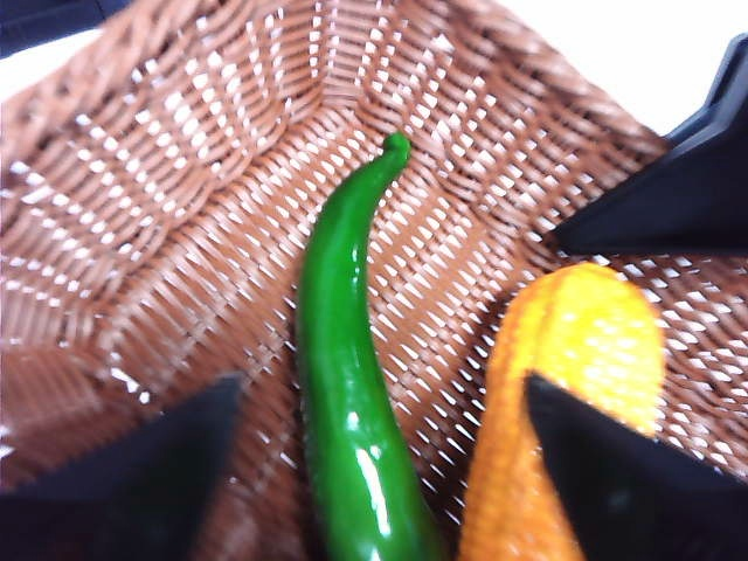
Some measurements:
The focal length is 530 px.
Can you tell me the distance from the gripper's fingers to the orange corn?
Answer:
7.8 centimetres
